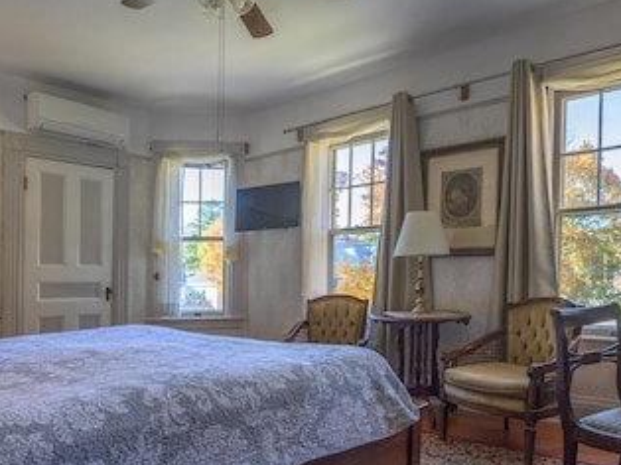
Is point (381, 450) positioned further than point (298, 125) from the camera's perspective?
No

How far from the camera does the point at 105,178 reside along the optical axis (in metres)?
5.19

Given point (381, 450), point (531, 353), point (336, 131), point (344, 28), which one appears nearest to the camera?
point (381, 450)

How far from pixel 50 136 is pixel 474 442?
4246mm

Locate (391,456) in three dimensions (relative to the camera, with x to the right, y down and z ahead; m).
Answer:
(0.33, 0.91, 2.01)

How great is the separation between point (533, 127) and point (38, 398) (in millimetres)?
3227

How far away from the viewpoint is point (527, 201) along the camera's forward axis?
3405 mm

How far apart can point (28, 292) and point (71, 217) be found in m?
0.76

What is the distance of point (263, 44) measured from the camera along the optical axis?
4.09 meters

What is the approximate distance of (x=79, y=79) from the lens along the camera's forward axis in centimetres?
486

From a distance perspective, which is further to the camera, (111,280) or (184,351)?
(111,280)

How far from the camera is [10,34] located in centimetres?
404

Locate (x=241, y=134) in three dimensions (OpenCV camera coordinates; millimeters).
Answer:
(-672, -941, 5558)

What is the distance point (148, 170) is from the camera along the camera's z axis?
5.44 meters

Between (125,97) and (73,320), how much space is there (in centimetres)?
213

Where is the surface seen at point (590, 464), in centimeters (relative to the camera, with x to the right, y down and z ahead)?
(149, 123, 255)

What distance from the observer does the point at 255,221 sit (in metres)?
5.21

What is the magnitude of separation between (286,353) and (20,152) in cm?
375

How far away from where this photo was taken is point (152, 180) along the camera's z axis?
543 cm

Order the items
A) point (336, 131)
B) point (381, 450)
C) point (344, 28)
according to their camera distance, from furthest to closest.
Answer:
point (336, 131) > point (344, 28) > point (381, 450)

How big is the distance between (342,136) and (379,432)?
3.26 m

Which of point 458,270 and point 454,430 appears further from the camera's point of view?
point 458,270

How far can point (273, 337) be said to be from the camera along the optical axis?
16.9 feet
